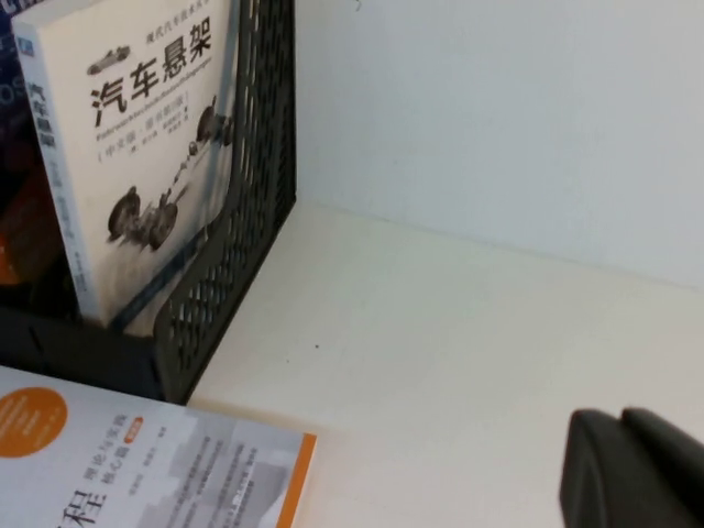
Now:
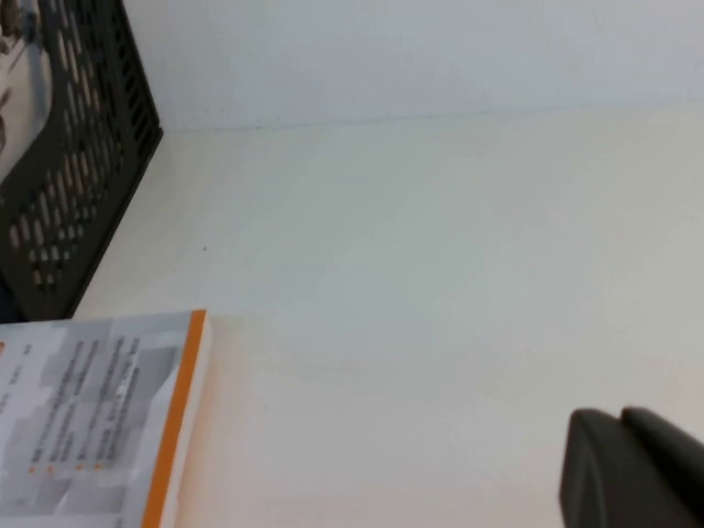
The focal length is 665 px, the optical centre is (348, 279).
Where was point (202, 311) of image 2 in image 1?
[313, 437]
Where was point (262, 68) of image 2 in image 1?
[403, 173]
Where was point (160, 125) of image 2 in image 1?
[295, 194]
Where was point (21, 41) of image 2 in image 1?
[208, 141]
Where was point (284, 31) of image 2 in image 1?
[434, 151]
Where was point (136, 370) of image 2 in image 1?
[251, 483]
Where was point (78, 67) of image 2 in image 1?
[249, 164]
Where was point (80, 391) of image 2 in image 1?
[202, 491]
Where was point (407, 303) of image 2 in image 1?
[490, 463]
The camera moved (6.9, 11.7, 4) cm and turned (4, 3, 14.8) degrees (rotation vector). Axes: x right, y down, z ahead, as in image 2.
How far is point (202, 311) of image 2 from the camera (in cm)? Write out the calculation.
Same point in image 1: (313, 437)
Lens distortion: small
With the camera's turn undone = (313, 437) rotated by (-4, -3, -14.8) degrees = (326, 495)
Parallax in y = 495 - 311 = 184 px
Pixels from centre = 495 - 279 = 216 px
Depth = (focal length × move down - pixels from centre × move ahead) / parallax = (665 × 11.7 - 216 × 4) / 184 = (7780.5 - 864) / 184 = 6916.5 / 184 = 37.6 cm
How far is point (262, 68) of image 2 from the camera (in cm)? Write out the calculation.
Same point in image 1: (403, 173)
Lens distortion: small
With the camera's turn undone = (403, 173) rotated by (-4, -3, -14.8) degrees = (345, 214)
Parallax in y = 214 - 68 = 146 px
Pixels from centre = 214 - 279 = -65 px
Depth = (focal length × move down - pixels from centre × move ahead) / parallax = (665 × 11.7 - (-65) × 4) / 146 = (7780.5 - (-260)) / 146 = 8040.5 / 146 = 55.1 cm
